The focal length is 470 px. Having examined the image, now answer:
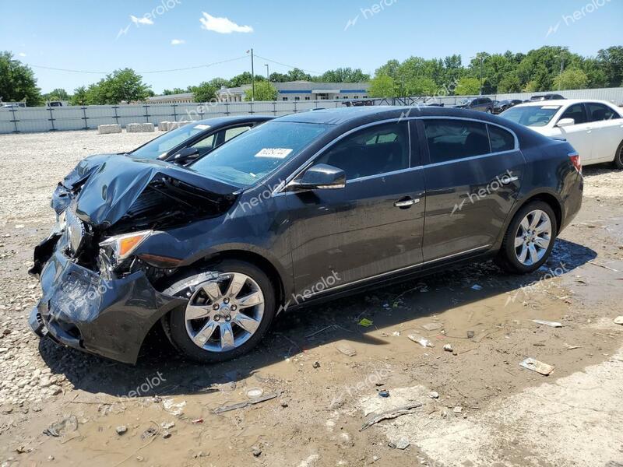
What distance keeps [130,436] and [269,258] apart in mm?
1427

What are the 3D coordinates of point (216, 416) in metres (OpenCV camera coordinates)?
(-0.58, 1.13, 2.91)

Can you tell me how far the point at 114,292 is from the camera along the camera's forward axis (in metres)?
2.99

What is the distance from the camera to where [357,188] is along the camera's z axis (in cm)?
380

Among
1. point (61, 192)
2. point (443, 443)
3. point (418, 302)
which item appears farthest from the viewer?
point (61, 192)

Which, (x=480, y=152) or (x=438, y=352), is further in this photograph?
(x=480, y=152)

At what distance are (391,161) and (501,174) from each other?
1261mm

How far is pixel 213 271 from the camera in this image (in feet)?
10.7

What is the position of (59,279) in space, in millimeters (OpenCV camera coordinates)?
(-1770, 326, 3328)

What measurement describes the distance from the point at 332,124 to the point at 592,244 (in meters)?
4.29

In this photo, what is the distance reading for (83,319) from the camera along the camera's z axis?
3006 millimetres

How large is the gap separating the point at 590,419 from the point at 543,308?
1.70 m

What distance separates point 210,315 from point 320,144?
1.56 metres

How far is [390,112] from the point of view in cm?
417

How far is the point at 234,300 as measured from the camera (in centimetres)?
337

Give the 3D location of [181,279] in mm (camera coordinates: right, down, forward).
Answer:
(-869, 305, 3174)

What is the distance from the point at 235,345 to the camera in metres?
3.46

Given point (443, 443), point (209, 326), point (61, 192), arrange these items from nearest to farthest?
1. point (443, 443)
2. point (209, 326)
3. point (61, 192)

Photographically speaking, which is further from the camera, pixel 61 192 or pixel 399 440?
pixel 61 192

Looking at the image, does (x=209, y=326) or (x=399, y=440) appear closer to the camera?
(x=399, y=440)

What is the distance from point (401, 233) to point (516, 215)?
5.04 ft

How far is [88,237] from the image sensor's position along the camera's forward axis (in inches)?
128

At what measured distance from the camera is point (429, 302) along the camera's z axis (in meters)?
4.55
